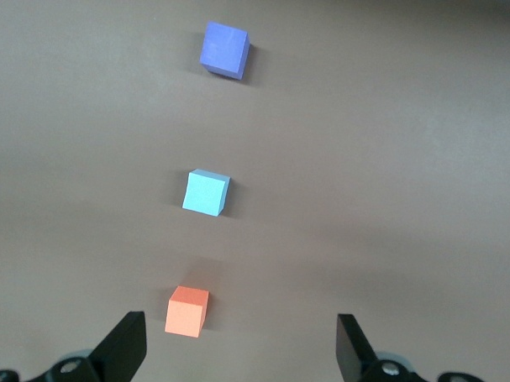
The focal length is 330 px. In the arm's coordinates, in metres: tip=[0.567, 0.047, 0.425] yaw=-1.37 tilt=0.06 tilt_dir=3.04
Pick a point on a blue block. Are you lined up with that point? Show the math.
Blue block: pixel (225, 48)
Going straight down, the gripper lands at: (261, 195)
Offset right in the picture ≈ -0.049 m
Offset up in the picture ≈ 0.231 m
Picture right, in the arm's axes = (cos(yaw), sin(yaw)) = (cos(-1.37), sin(-1.37)) = (0.199, -0.980)
Picture up, in the arm's axes = (-sin(yaw), cos(yaw)) = (0.980, 0.199)
Move = offset right * picture right + offset up * picture up = -0.049 * (0.199, -0.980) + 0.231 * (0.980, 0.199) = (0.217, 0.094) m
New position = tip + move = (0.567, 0.047) + (0.217, 0.094) = (0.784, 0.141) m
Length of the move = sqrt(0.217^2 + 0.094^2) = 0.236 m
Lined up (within 0.02 m)? 0.236 >= 0.02, so no
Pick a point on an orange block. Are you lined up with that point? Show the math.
Orange block: pixel (188, 302)
Going straight down, the gripper lands at: (261, 195)
Offset right in the picture ≈ -0.131 m
Offset up in the picture ≈ -0.184 m
Picture right, in the arm's axes = (cos(yaw), sin(yaw)) = (cos(-1.37), sin(-1.37)) = (0.199, -0.980)
Picture up, in the arm's axes = (-sin(yaw), cos(yaw)) = (0.980, 0.199)
Move = offset right * picture right + offset up * picture up = -0.131 * (0.199, -0.980) + (-0.184) * (0.980, 0.199) = (-0.206, 0.092) m
New position = tip + move = (0.567, 0.047) + (-0.206, 0.092) = (0.361, 0.139) m
Length of the move = sqrt((-0.206)^2 + 0.092^2) = 0.226 m
Lined up (within 0.02 m)? 0.226 >= 0.02, so no
